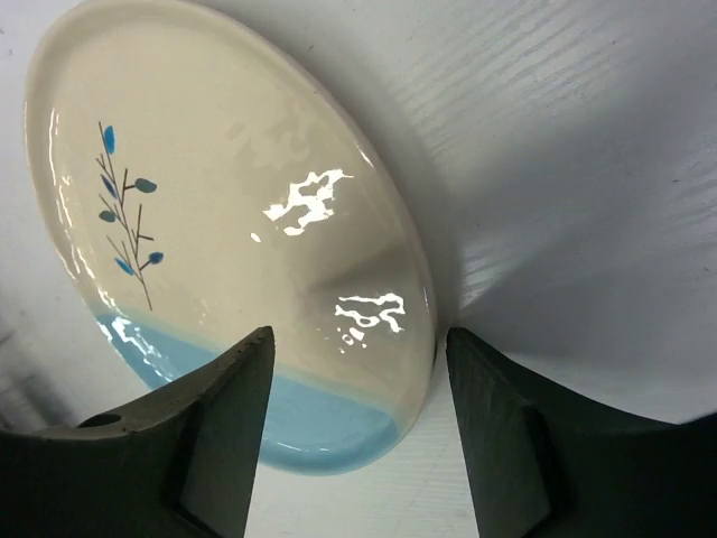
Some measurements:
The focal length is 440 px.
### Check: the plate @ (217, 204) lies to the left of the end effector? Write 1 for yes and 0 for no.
1

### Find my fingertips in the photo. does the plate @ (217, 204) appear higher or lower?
higher

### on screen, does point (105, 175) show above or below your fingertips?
above

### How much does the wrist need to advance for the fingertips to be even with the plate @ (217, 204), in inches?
1.8 inches

